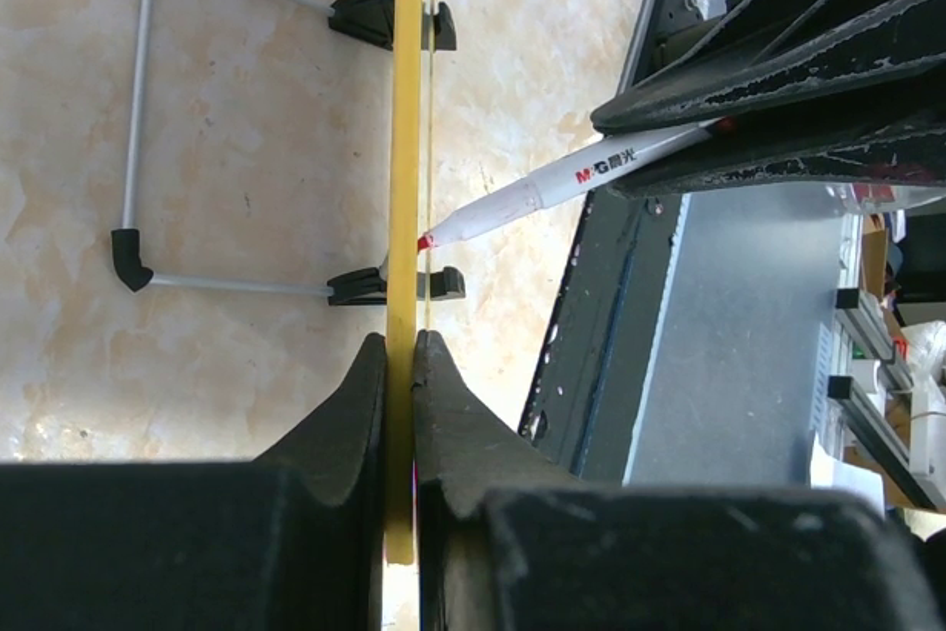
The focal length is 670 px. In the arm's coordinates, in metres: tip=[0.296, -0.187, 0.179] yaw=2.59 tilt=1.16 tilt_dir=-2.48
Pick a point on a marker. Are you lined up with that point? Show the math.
Marker: pixel (598, 163)
Spot straight below the gripper: (155, 359)
Gap right in the image ≈ 0.037 m
Gap up in the image ≈ 0.044 m
Image right, in the arm's axes = (cos(yaw), sin(yaw)) = (cos(2.59), sin(2.59)) = (-0.852, 0.524)
Image up, in the arm's axes = (-sin(yaw), cos(yaw)) = (-0.524, -0.852)
Move = gap right × image right + gap up × image up = 0.037 × (-0.852, 0.524) + 0.044 × (-0.524, -0.852) = (-0.055, -0.018) m
Target = tip + move = (0.296, -0.187) + (-0.055, -0.018) = (0.241, -0.205) m
Length of the move = √((-0.055)² + (-0.018)²) = 0.058 m
Lined up (within 0.02 m)? 0.058 ≥ 0.02, so no
